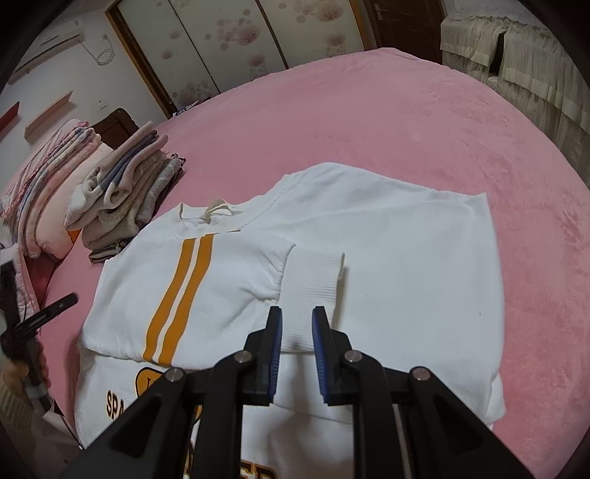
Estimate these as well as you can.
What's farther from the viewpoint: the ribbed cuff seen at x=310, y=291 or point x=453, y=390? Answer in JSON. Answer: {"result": "ribbed cuff seen at x=310, y=291"}
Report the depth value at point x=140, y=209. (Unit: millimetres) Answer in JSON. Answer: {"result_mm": 344}
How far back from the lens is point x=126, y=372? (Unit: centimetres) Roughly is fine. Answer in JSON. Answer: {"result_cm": 18}
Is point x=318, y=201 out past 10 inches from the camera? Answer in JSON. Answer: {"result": false}
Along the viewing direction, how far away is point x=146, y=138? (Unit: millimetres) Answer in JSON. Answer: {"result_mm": 349}
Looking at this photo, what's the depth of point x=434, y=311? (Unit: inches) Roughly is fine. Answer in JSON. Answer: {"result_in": 5}
